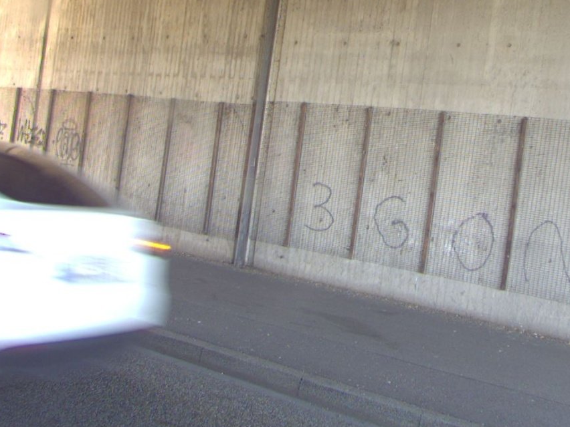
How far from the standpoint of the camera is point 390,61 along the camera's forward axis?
8732 millimetres

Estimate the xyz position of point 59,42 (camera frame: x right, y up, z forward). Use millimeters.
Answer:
(-4231, 3120, 12739)

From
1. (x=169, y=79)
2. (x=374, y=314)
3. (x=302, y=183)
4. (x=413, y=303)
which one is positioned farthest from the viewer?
(x=169, y=79)

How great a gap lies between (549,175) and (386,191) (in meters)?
2.13

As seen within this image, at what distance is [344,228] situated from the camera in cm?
903

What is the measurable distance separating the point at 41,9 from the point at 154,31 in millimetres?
3216

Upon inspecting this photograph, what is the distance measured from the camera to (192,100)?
1072 centimetres

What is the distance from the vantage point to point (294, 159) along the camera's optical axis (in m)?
9.53

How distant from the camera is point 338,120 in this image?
30.0 feet

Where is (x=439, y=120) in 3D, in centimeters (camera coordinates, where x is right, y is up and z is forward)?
(199, 114, 830)

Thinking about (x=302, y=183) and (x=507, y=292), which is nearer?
(x=507, y=292)

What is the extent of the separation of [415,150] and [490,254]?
1.62 metres

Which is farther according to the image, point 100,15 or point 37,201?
point 100,15

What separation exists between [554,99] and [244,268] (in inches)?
192

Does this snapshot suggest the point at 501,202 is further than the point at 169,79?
No

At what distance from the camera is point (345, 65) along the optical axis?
9117mm

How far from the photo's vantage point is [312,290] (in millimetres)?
8686

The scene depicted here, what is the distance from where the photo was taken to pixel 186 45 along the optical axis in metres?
10.8

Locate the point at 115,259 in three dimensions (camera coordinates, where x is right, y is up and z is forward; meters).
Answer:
(-0.97, -0.26, 3.89)

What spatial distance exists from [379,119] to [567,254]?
9.66 feet

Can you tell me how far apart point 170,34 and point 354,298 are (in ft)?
18.0

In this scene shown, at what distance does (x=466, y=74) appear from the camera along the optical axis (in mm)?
8114

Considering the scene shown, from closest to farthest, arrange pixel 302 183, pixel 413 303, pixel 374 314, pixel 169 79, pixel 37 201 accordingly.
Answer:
pixel 37 201 → pixel 374 314 → pixel 413 303 → pixel 302 183 → pixel 169 79
